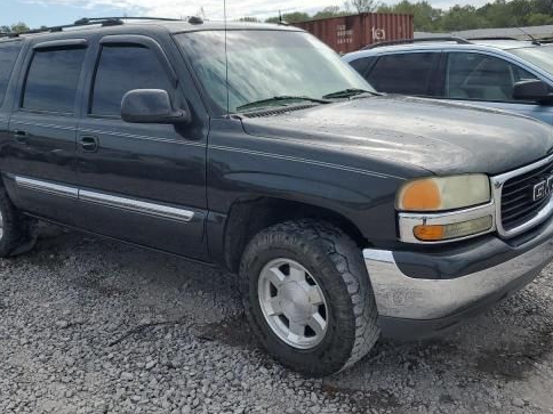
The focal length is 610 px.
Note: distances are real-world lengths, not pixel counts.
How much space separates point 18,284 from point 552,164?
3.91 m

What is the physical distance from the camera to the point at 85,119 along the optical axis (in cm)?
415

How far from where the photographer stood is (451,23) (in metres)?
52.1

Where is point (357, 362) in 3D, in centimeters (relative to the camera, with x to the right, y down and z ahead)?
(42, 82, 321)

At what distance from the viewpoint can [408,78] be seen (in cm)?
630

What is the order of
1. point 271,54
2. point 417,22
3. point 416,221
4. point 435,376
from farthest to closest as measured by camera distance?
point 417,22 → point 271,54 → point 435,376 → point 416,221

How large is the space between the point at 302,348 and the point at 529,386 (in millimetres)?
1163

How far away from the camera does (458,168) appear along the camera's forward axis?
9.06 ft

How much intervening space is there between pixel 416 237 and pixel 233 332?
1.55m

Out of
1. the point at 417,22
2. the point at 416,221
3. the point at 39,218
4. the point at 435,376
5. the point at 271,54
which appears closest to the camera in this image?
the point at 416,221

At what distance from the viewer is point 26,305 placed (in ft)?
14.3

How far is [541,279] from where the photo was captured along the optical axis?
4.49 meters

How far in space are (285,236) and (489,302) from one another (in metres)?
1.02

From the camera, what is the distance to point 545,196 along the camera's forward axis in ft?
11.1

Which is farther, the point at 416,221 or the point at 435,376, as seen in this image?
the point at 435,376

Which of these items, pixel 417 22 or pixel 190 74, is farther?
pixel 417 22

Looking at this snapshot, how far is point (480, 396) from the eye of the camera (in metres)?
3.05

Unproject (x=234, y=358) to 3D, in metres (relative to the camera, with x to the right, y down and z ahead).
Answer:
(-0.24, 0.87, 3.47)

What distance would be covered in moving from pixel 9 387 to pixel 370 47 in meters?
5.29

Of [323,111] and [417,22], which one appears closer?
[323,111]

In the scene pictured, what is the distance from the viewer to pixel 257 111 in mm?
3506

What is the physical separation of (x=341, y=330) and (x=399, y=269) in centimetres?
44

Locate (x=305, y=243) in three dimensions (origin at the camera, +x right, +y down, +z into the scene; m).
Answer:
(0.14, 0.18, 2.98)
